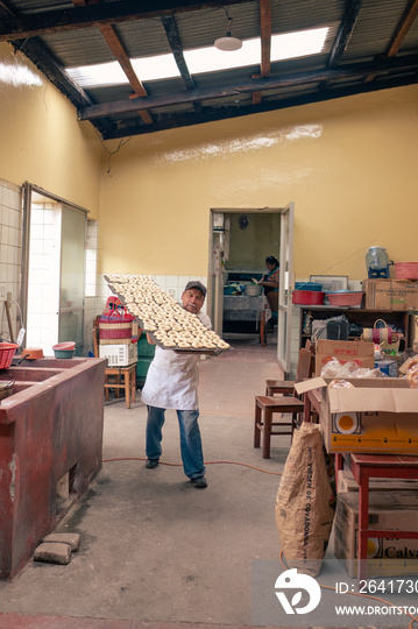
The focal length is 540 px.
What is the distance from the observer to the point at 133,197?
325 inches

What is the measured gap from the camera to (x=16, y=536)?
2655mm

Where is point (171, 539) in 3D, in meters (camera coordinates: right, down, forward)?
(-0.21, 1.26, 3.14)

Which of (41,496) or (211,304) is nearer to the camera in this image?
(41,496)

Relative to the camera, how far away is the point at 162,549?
3026mm

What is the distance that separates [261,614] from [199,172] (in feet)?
21.9

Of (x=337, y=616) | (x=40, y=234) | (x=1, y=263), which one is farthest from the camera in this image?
(x=40, y=234)

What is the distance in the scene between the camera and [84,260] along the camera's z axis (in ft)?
25.1

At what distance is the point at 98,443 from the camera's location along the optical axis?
13.6 ft

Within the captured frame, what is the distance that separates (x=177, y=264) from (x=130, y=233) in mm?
874

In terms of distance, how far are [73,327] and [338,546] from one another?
4955 millimetres

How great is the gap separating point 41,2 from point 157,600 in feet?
14.9

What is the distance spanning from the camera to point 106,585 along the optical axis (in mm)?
2639

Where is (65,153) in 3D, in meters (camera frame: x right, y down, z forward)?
(-1.76, -1.98, 6.56)

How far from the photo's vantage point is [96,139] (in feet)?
25.6

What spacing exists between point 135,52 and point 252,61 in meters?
1.45

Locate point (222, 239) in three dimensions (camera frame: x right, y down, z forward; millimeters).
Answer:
(277, -1501, 10758)

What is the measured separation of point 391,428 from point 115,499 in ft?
6.35

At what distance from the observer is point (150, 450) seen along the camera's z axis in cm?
424

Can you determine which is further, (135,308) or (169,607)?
(135,308)

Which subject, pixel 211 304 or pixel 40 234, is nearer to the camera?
pixel 40 234

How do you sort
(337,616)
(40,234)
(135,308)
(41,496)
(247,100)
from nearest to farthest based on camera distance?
(337,616)
(41,496)
(135,308)
(40,234)
(247,100)

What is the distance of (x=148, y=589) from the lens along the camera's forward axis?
8.58 ft
